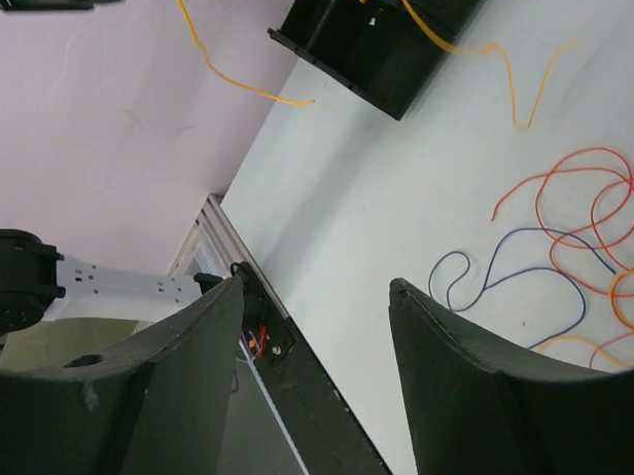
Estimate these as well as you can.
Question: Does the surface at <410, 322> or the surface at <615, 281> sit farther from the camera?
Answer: surface at <615, 281>

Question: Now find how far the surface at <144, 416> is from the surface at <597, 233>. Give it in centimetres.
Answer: 41.2

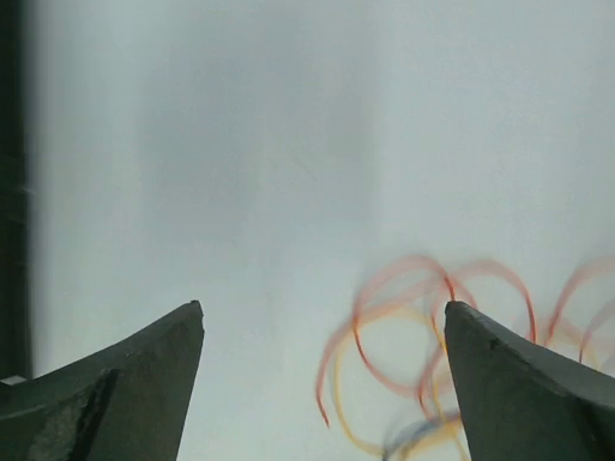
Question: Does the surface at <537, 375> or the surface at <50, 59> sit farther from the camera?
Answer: surface at <50, 59>

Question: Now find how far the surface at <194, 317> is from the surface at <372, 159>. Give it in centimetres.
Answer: 18.9

